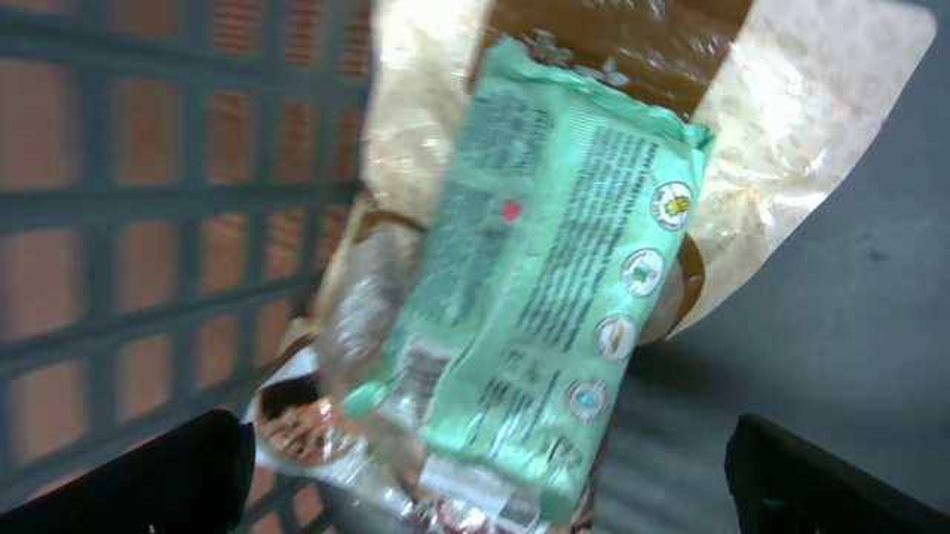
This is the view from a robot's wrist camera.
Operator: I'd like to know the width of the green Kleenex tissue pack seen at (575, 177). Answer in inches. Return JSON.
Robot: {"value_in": 2.6}
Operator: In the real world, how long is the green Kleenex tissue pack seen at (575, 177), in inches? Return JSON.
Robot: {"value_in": 4.7}
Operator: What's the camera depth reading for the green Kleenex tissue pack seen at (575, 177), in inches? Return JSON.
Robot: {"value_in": 5.4}
